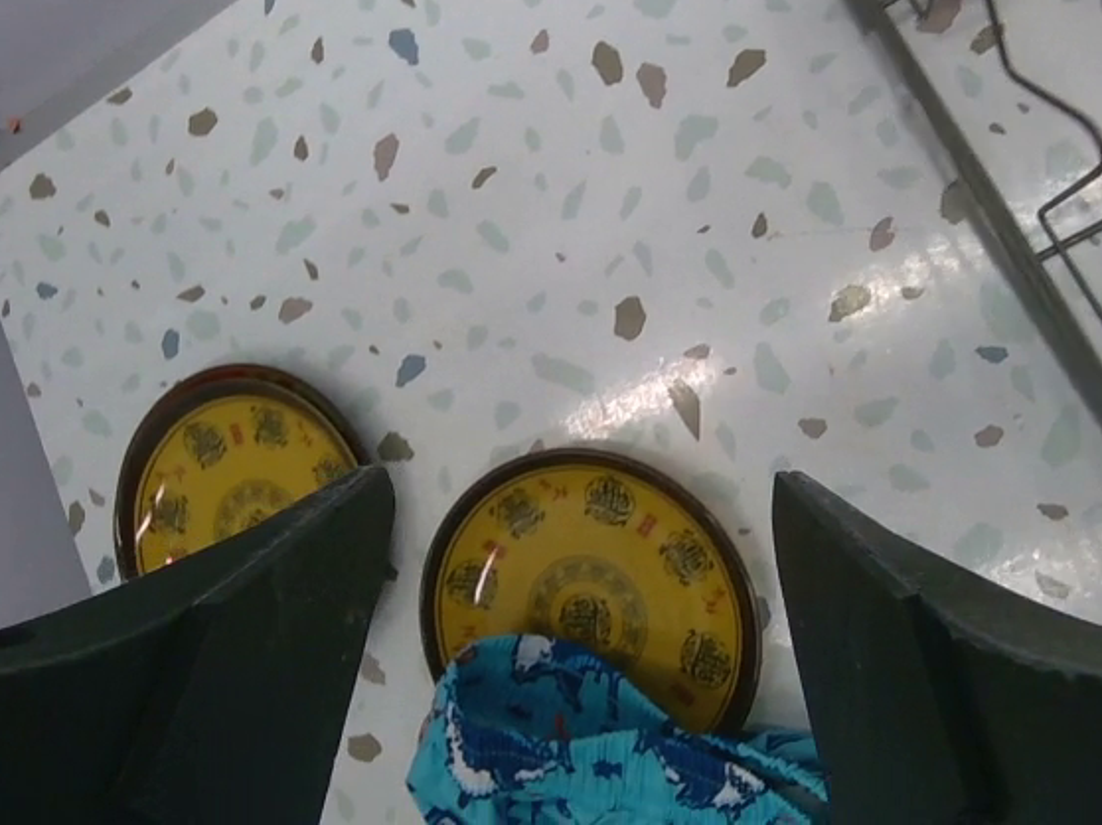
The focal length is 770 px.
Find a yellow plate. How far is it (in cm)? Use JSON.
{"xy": [581, 547], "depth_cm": 33.7}
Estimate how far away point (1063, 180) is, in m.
0.287
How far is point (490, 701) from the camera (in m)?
0.318
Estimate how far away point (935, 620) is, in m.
0.078
